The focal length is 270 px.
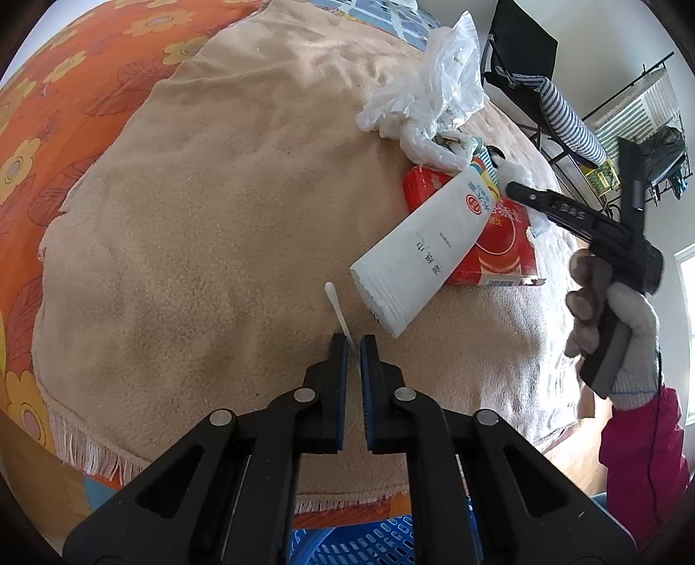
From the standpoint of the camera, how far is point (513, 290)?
0.203 m

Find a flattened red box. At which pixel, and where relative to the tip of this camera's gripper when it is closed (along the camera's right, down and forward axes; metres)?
(504, 243), offset (0.120, -0.059, 0.051)

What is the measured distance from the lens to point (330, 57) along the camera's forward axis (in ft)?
0.643

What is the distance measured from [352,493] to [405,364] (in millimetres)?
81

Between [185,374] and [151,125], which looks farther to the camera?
[151,125]

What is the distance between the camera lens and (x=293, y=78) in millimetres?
166

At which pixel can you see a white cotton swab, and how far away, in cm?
(334, 299), 13.0 cm

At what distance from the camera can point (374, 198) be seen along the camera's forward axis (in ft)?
0.525

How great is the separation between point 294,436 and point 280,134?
0.520 ft

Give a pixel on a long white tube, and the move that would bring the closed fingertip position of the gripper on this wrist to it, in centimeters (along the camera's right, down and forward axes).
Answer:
[426, 247], offset (3.8, -4.8, -0.4)

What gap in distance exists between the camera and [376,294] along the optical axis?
0.111 m

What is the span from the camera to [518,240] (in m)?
0.193

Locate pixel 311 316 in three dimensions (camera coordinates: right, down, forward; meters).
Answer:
(-0.018, 0.019, 0.123)

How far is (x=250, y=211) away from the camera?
12.4 centimetres

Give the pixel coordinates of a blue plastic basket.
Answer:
[360, 543]

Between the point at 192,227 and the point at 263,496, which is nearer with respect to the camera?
the point at 263,496

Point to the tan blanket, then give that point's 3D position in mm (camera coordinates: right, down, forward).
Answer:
(226, 226), at (-58, -23, 117)

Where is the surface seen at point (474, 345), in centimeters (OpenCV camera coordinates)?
(8.5, 4.8, 16.3)

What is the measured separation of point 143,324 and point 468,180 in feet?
0.667

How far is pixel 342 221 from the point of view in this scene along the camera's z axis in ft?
0.478

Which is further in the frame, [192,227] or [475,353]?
[475,353]

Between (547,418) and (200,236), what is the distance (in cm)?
33.9
